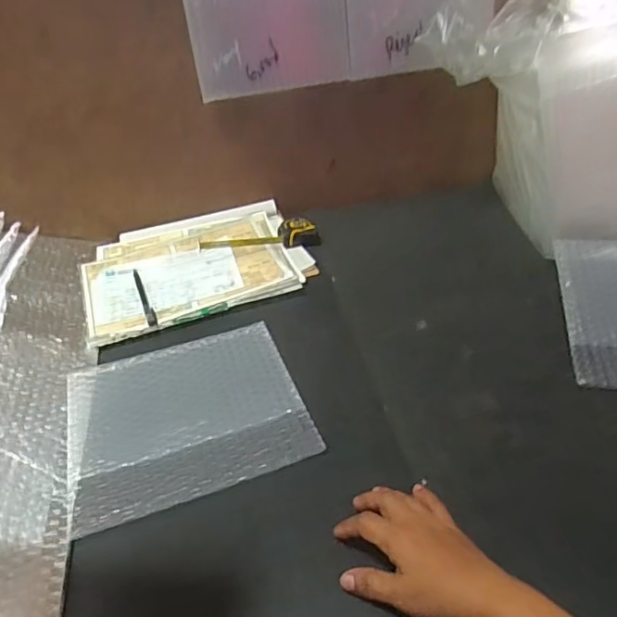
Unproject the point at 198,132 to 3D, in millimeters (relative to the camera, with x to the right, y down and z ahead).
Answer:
(-187, -299, 921)

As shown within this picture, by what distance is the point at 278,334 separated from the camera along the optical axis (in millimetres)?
703

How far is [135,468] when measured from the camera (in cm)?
54.8

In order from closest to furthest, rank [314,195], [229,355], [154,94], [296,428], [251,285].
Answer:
[296,428] < [229,355] < [251,285] < [154,94] < [314,195]

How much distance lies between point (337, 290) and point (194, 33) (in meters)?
0.458

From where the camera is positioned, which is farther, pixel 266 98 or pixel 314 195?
pixel 314 195

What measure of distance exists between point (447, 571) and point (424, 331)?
36.0cm

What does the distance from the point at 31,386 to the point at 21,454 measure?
0.351ft

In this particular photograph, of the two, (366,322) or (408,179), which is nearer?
(366,322)

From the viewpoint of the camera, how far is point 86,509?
516 mm

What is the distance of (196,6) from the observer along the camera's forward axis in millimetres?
822

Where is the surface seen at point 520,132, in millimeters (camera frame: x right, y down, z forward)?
(317, -263, 811)

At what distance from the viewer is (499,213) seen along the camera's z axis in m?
0.996

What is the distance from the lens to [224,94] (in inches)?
35.04

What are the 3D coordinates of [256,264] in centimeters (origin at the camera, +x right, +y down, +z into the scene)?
(-8.3, -6.9, 85.4)

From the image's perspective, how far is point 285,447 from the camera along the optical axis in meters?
0.558

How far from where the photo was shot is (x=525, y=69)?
2.259ft

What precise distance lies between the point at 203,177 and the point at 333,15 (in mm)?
340

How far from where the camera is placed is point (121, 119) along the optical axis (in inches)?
34.89

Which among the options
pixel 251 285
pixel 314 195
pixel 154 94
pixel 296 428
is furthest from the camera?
pixel 314 195

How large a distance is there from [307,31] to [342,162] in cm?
23.1

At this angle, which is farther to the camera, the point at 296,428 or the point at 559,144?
the point at 559,144

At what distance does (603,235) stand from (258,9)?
2.016ft
